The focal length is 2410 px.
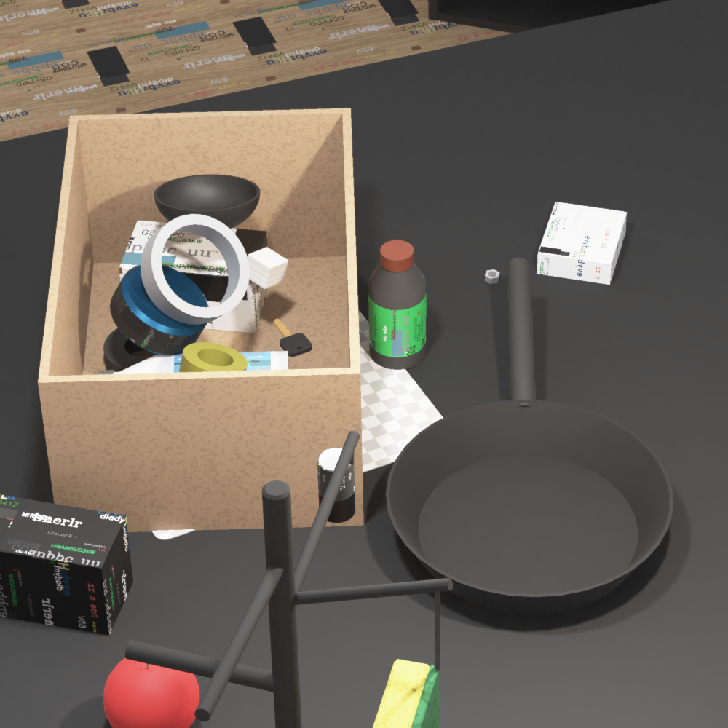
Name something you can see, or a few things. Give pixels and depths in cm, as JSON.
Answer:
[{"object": "bowl", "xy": [208, 198], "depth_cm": 223.1}, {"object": "bottle", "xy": [397, 309], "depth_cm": 215.9}]

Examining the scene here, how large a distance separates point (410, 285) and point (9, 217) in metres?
0.47

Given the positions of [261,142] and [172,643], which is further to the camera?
[261,142]

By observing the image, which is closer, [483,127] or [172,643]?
[172,643]

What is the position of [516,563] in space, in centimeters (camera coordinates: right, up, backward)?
(12.7, -16.7, -200.8)

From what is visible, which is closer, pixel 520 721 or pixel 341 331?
pixel 520 721

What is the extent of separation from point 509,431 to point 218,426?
0.28m

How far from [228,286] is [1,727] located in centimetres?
47.3

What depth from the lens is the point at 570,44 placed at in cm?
262.1

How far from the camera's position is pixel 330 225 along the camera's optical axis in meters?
2.31

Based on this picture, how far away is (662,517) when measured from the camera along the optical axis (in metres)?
2.00

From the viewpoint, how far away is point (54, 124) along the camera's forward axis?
4.04m

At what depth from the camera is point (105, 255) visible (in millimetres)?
2325

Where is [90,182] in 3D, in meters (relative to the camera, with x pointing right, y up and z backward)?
(-0.258, 0.171, -2.269)

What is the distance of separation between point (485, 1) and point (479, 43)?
1.69m

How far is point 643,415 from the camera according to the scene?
84.81 inches

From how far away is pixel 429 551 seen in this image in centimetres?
202.0

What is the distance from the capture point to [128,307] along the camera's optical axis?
211.3 centimetres
